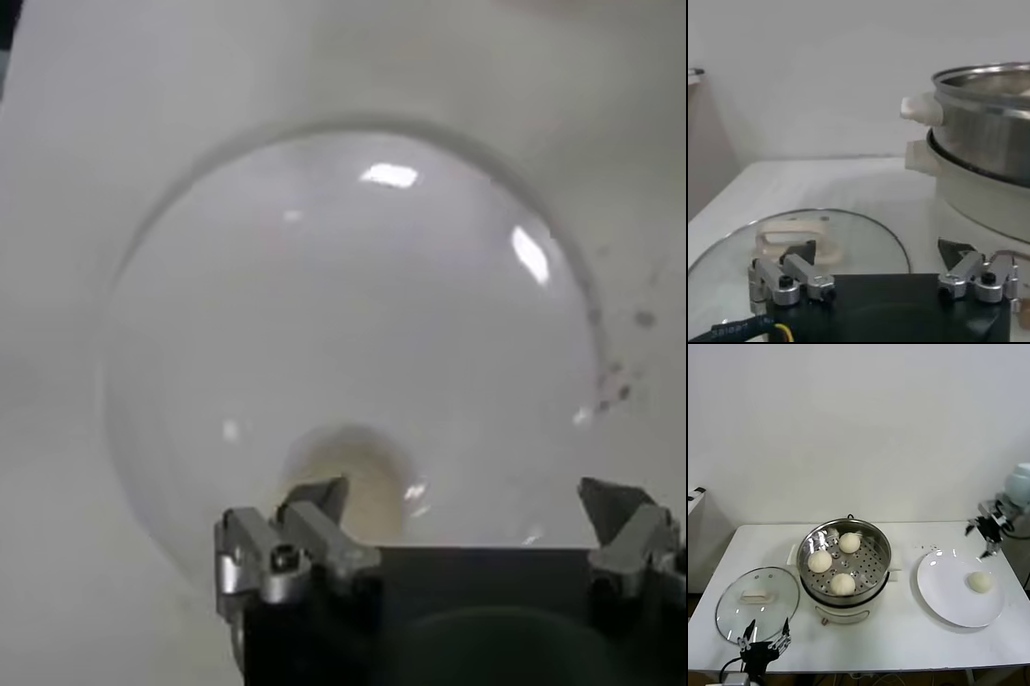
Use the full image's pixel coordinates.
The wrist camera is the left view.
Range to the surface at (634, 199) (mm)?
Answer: 416 millimetres.
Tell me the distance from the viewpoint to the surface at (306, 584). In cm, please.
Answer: 14.5 centimetres.
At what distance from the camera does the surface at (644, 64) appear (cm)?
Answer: 41.3 centimetres.
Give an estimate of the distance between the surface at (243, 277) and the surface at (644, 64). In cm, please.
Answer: 32.2 centimetres.
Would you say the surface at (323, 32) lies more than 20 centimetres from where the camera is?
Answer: Yep.
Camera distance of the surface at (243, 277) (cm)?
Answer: 40.8 centimetres.
